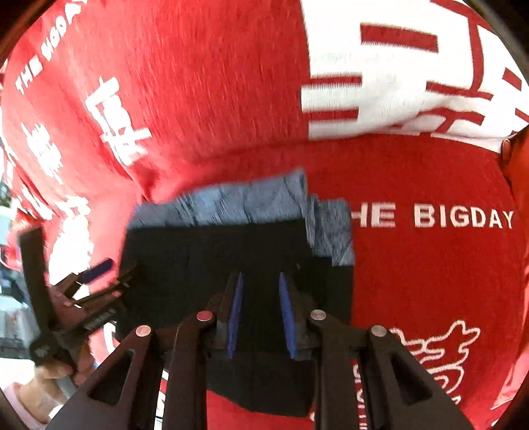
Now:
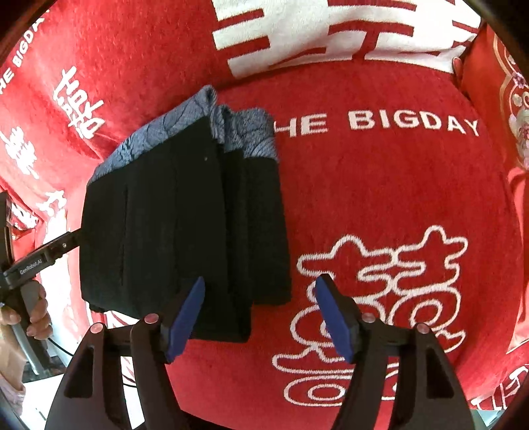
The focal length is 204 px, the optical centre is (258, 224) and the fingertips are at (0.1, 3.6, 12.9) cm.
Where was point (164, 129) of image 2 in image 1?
[244, 211]
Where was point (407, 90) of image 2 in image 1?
[464, 181]
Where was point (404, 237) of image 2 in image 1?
[435, 330]
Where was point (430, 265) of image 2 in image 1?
[448, 351]
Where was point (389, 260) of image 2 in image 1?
[420, 348]
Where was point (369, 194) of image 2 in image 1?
[418, 295]
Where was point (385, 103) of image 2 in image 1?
[445, 197]
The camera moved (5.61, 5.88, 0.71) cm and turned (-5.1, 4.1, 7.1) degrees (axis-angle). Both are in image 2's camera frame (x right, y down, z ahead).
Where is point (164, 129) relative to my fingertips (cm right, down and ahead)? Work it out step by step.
In image 1: (244, 211)
Lens distortion: too large to triangulate
Depth ≈ 16.5 cm
Right of the camera ≈ -9.0 cm
Down from the camera ≈ -9.0 cm
From the fingertips = (right, down, depth) − fingertips = (-9.0, -9.0, 16.5) − (0.1, 3.6, 12.9) = (-9.1, -12.6, 3.6) cm
If I closed now, would that point be between the fingertips? no
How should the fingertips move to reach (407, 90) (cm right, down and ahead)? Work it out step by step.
In image 1: (464, 181)
Lens distortion: too large to triangulate
Depth ≈ 14.4 cm
Right of the camera ≈ 16.9 cm
Down from the camera ≈ -15.2 cm
From the fingertips = (right, down, depth) − fingertips = (16.9, -15.2, 14.4) − (0.1, 3.6, 12.9) = (16.8, -18.8, 1.5) cm
If I closed now, would that point be between the fingertips? no
